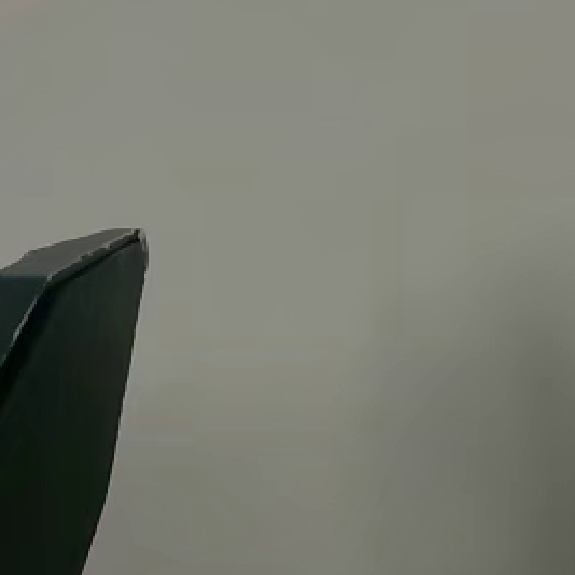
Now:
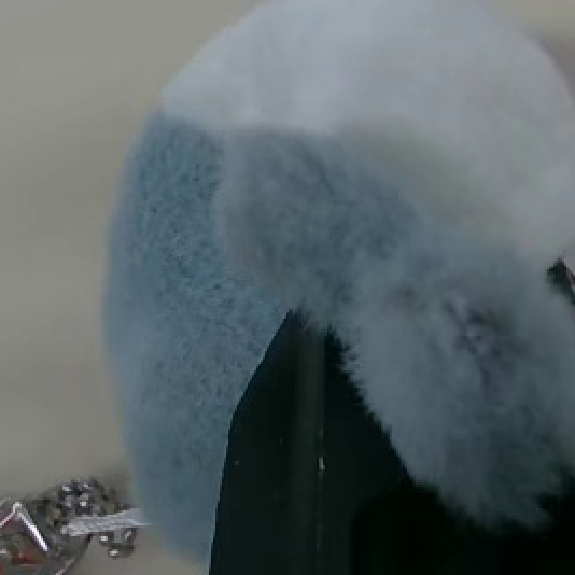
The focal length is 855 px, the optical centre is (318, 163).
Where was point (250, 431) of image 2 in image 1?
on the gripper
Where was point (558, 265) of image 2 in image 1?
on the gripper
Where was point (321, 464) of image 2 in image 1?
on the gripper
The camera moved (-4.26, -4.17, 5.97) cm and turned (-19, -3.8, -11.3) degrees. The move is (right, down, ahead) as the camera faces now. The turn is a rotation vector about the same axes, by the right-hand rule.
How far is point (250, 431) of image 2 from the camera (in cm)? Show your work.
Same point in image 1: it moves with the camera, so can't triangulate
Depth by eye: about 6.4 cm
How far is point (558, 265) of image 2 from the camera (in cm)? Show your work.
Same point in image 1: it moves with the camera, so can't triangulate
Depth by eye: about 7.3 cm
